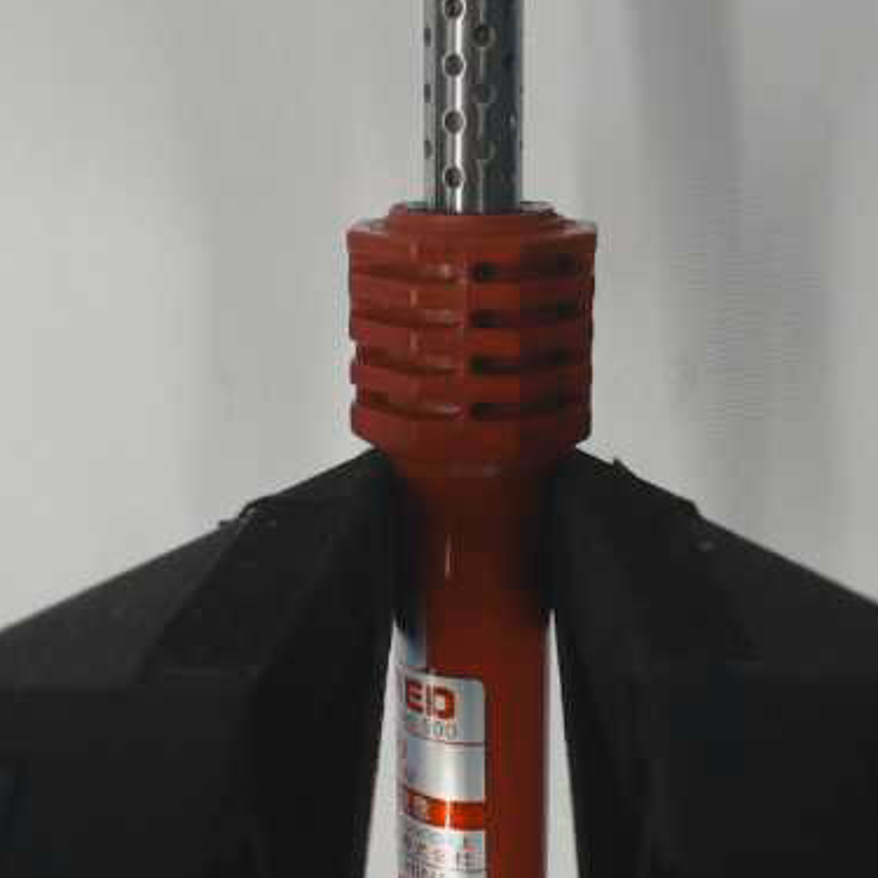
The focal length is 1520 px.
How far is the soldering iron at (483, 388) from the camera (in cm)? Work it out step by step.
Physical span ≈ 2.4 cm
Opposite edges: (352, 388), (591, 388)
Span in pixels = 591 - 352 = 239 px
Distance from the camera = focal length * physical span / span in pixels = 1520 * 2.4 / 239 = 15.3 cm
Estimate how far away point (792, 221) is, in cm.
21.0
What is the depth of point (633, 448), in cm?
22.4
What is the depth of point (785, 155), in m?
0.205
